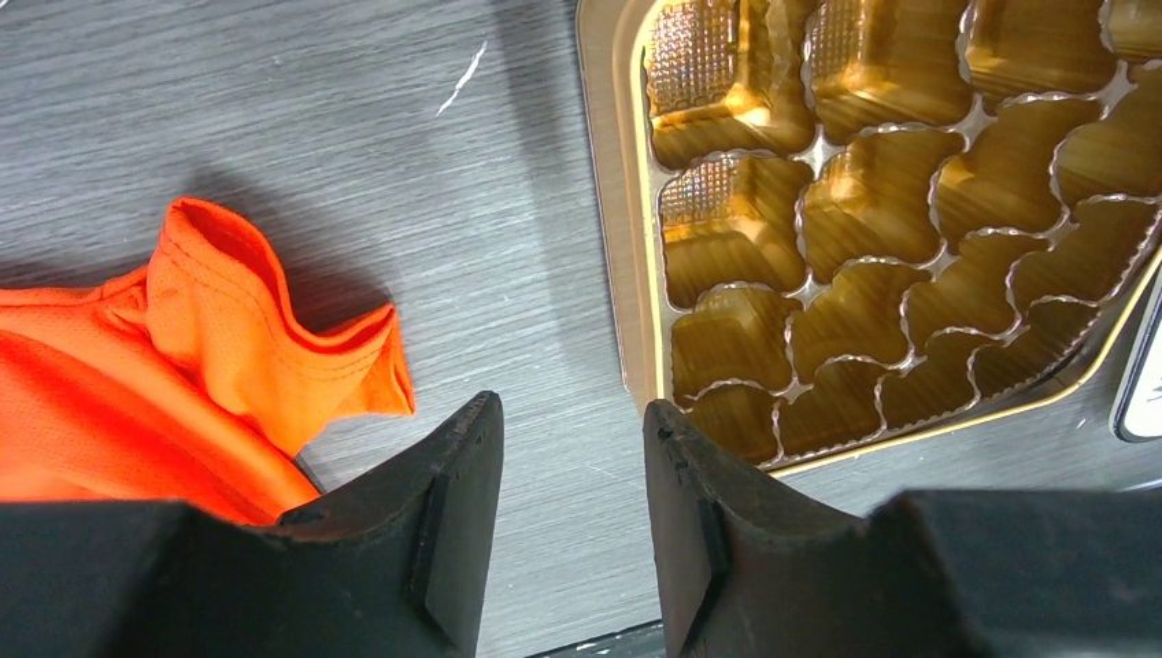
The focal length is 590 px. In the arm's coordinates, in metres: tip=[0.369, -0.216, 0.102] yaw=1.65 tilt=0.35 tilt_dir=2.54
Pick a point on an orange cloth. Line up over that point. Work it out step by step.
Orange cloth: pixel (171, 384)
Spot straight below the gripper: (522, 254)
Gap right in the image ≈ -0.123 m
Gap up in the image ≈ -0.027 m
Image right, in the arm's axes = (cos(yaw), sin(yaw)) = (cos(1.65), sin(1.65)) = (-0.079, 0.997)
Image up, in the arm's axes = (-sin(yaw), cos(yaw)) = (-0.997, -0.079)
Move = gap right * image right + gap up * image up = -0.123 * (-0.079, 0.997) + (-0.027) * (-0.997, -0.079) = (0.037, -0.120) m
Target = tip + move = (0.369, -0.216) + (0.037, -0.120) = (0.406, -0.336) m
Distance to move = sqrt(0.037^2 + (-0.120)^2) = 0.126 m
Lined up already (within 0.02 m)? 0.126 >= 0.02, so no
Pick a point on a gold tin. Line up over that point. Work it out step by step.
Gold tin: pixel (877, 161)
Spot straight below the gripper: (522, 254)
Gap right in the image ≈ 0.114 m
Gap up in the image ≈ 0.036 m
Image right, in the arm's axes = (cos(yaw), sin(yaw)) = (cos(1.65), sin(1.65)) = (-0.079, 0.997)
Image up, in the arm's axes = (-sin(yaw), cos(yaw)) = (-0.997, -0.079)
Move = gap right * image right + gap up * image up = 0.114 * (-0.079, 0.997) + 0.036 * (-0.997, -0.079) = (-0.045, 0.111) m
Target = tip + move = (0.369, -0.216) + (-0.045, 0.111) = (0.324, -0.105) m
Distance to move = sqrt((-0.045)^2 + 0.111^2) = 0.120 m
Lined up already (within 0.02 m)? 0.120 >= 0.02, so no
